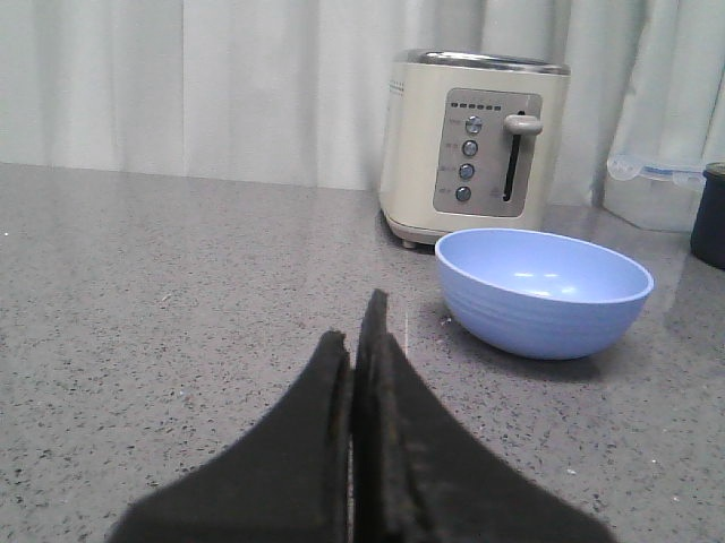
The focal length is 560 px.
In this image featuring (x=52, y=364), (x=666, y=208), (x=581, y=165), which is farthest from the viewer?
(x=581, y=165)

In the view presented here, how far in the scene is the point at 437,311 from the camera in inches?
15.93

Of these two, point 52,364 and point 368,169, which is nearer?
point 52,364

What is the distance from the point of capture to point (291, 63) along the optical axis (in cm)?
71.3

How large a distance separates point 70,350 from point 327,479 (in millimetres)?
305

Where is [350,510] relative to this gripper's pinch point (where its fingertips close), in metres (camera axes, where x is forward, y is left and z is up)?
(0.048, 0.003, -0.044)

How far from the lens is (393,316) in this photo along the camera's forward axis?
393 millimetres

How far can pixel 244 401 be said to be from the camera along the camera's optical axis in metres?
0.284

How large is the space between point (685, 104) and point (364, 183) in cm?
43.7

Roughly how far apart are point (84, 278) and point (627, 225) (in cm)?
59.5

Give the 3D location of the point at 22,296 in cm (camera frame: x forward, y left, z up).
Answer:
(37.8, 22.8, -3.2)

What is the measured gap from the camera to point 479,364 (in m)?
0.337

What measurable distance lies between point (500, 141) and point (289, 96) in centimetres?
34.0

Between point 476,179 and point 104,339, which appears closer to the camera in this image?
point 104,339

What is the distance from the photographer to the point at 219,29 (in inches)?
27.30

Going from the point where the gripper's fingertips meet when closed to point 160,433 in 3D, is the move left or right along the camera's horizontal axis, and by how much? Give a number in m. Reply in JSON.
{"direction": "left", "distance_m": 0.092}

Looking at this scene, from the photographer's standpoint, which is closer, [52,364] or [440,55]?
[52,364]

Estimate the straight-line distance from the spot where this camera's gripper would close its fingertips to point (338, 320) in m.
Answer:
0.262

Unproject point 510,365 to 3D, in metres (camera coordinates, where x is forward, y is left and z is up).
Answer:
(0.339, -0.089, -0.071)

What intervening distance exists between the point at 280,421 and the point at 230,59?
2.293 feet

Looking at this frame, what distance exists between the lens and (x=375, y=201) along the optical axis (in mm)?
707

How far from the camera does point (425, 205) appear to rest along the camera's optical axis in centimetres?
50.5

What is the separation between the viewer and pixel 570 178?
76.5 cm

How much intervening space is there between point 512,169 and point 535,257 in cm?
10.9

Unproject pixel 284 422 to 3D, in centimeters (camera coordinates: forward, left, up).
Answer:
(7.6, 1.1, -2.4)

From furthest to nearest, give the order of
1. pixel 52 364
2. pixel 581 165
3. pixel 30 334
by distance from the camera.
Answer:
pixel 581 165 > pixel 30 334 > pixel 52 364

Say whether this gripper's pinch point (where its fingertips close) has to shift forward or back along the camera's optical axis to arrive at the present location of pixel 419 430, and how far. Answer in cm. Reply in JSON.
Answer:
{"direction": "back", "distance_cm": 4.0}
